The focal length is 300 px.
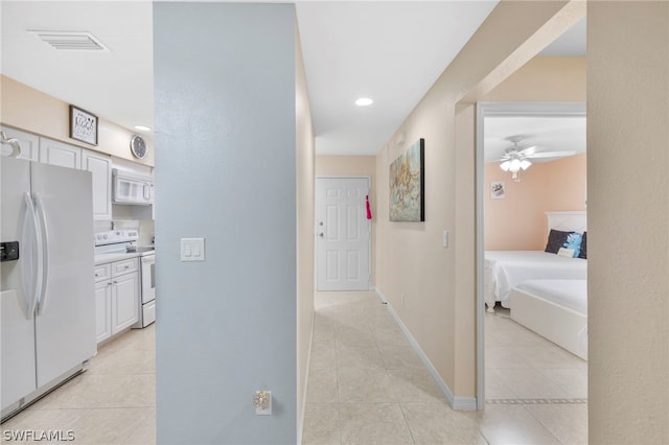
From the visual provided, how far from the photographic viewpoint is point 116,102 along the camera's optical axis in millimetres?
3018

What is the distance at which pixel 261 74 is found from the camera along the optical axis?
62.1 inches

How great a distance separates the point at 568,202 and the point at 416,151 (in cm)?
460

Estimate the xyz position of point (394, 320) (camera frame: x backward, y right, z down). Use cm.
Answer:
(-390, 78, 127)

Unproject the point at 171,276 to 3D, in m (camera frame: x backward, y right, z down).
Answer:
(-1.57, -0.85, 0.28)

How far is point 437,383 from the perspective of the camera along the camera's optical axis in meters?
2.37

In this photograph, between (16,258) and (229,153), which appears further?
(16,258)

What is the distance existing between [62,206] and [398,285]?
3386 mm

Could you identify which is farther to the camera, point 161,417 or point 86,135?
point 86,135

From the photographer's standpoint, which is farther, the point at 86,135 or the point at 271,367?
the point at 86,135

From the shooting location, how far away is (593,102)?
1.01m

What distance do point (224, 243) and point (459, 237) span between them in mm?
1516

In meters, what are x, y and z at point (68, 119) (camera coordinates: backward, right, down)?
(-3.03, -2.68, -1.04)

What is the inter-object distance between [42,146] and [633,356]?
4.21 metres

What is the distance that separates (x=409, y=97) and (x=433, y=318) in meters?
2.00

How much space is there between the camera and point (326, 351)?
298 cm

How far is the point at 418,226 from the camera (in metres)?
2.91

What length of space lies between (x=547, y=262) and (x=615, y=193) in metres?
4.07

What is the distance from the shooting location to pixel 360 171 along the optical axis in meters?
5.44

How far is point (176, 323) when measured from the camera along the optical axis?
158 cm

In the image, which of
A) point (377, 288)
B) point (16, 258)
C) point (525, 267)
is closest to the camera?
point (16, 258)

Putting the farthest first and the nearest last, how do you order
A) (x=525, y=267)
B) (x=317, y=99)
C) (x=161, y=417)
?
(x=525, y=267)
(x=317, y=99)
(x=161, y=417)

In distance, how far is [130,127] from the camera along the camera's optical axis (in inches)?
151
